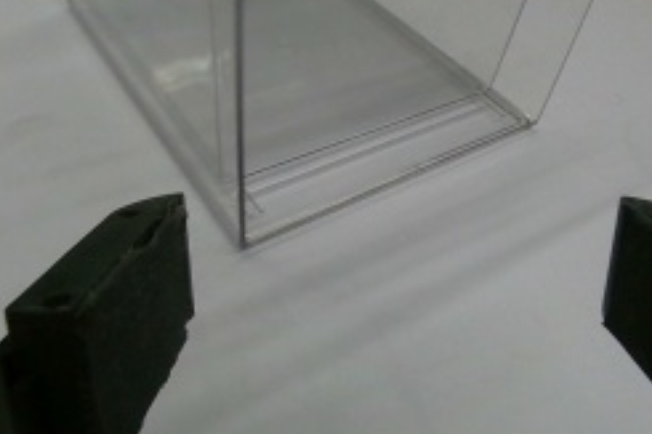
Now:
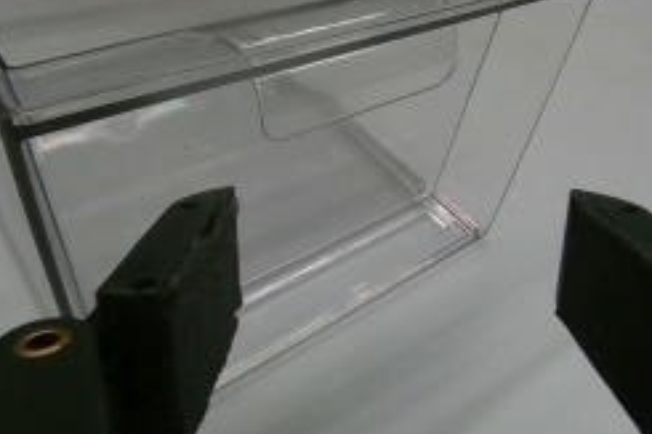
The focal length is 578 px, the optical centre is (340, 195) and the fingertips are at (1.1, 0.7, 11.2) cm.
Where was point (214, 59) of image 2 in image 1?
out of view
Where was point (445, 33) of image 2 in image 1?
out of view
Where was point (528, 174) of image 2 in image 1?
[571, 84]
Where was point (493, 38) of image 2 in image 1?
out of view
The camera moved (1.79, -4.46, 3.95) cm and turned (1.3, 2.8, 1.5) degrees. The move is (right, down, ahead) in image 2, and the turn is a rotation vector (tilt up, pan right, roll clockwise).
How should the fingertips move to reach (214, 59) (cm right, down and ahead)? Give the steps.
Same point in image 1: out of view, so can't triangulate
Depth by eye ~ 9.9 cm
Right of the camera = (x - centre x) * depth / focal length = (214 - 340) * 9.9 / 578 = -2.2 cm
Down from the camera = (y - centre y) * depth / focal length = (59 - 195) * 9.9 / 578 = -2.3 cm
Offset = (right, down, depth) - fingertips = (-2.2, -2.3, 9.9) - (1.1, 0.7, 11.2) = (-3.3, -3.0, -1.3) cm
Would closing now pinch that exact spot? no
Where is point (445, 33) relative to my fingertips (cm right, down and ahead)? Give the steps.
Same point in image 1: out of view, so can't triangulate
Depth by eye ~ 14.0 cm
Right of the camera = (x - centre x) * depth / focal length = (445 - 340) * 14.0 / 578 = 2.5 cm
Down from the camera = (y - centre y) * depth / focal length = (33 - 195) * 14.0 / 578 = -3.9 cm
Offset = (right, down, depth) - fingertips = (2.5, -3.9, 14.0) - (1.1, 0.7, 11.2) = (1.4, -4.6, 2.8) cm
Would closing now pinch that exact spot? no
